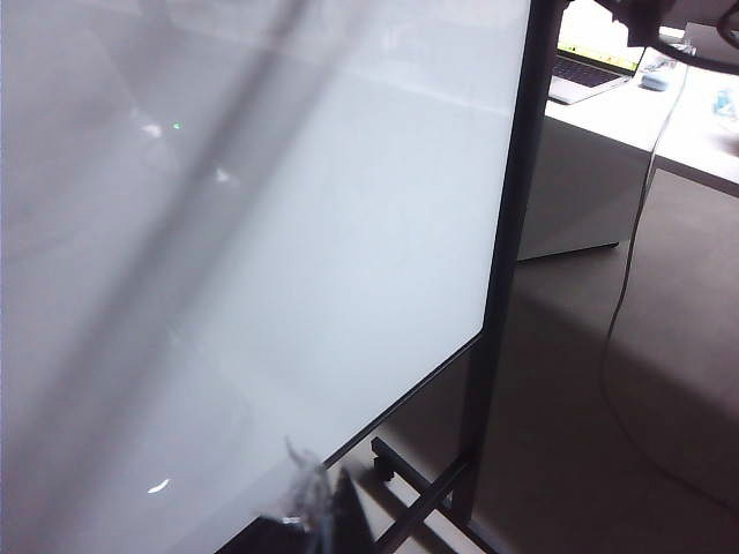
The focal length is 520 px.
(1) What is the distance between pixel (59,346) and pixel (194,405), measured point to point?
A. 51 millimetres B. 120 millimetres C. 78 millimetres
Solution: B. 120 millimetres
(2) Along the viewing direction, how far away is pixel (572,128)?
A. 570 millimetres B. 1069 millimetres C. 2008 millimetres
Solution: B. 1069 millimetres
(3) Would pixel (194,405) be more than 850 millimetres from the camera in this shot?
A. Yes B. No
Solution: B. No
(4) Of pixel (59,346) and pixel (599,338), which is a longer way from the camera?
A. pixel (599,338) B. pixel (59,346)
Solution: A. pixel (599,338)
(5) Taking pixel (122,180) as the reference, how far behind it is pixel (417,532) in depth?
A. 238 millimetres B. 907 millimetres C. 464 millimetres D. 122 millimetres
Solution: B. 907 millimetres
